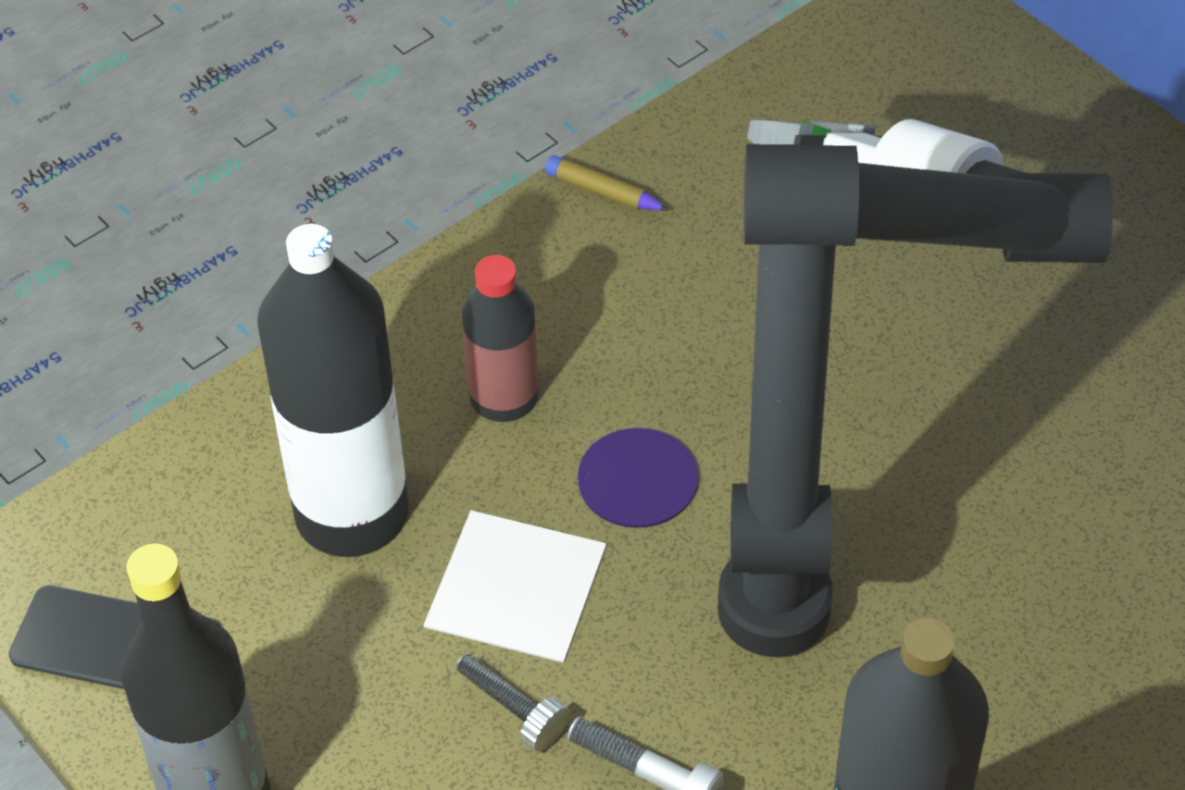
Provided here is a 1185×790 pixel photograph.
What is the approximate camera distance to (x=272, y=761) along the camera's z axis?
1.770 metres

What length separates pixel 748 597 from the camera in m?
1.803

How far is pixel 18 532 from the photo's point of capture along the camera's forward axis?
1895mm

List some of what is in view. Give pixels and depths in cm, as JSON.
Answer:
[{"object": "bottle", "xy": [500, 343], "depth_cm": 187.6}, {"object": "bolt", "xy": [642, 759], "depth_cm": 173.4}]

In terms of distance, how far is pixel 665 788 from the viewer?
1731 mm

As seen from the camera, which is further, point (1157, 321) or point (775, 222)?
point (1157, 321)

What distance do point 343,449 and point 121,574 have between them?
0.739ft

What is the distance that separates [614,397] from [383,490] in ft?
0.750

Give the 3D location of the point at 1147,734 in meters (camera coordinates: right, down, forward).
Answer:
(0.396, 0.243, 1.773)

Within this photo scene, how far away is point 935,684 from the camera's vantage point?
1.470m

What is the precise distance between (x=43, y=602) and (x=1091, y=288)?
0.869 meters

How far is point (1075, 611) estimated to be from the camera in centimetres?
183.7

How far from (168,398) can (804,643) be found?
1137 millimetres

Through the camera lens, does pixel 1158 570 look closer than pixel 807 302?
No

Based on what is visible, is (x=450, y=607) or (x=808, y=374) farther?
(x=450, y=607)

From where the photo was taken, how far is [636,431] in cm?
194.1

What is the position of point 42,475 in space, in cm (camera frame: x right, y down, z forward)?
(-59.4, 8.7, 268.0)

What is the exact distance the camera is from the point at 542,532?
74.20 inches
